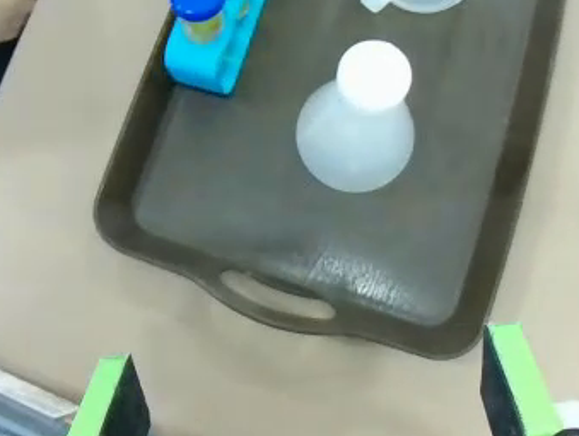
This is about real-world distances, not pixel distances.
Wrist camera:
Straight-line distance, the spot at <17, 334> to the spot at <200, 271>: 6.3 inches.
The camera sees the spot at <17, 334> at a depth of 17.5 inches.
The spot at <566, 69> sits 18.1 inches from the camera.
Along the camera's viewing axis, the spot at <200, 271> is 16.7 inches out.
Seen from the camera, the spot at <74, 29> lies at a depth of 18.6 inches.
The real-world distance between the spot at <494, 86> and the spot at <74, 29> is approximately 13.4 inches.
